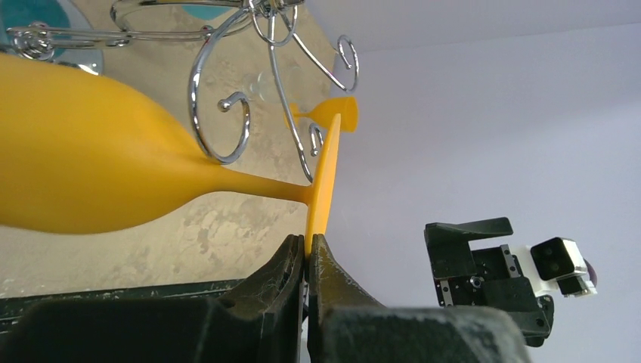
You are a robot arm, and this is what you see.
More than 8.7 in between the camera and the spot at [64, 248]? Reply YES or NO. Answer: YES
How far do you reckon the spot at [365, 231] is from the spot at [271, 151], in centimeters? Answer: 35.4 cm
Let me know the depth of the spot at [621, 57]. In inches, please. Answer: 30.3 in
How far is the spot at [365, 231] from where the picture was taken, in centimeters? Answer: 91.9 cm
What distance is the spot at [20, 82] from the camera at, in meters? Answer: 0.122 m
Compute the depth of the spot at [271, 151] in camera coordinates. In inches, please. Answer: 30.2 in
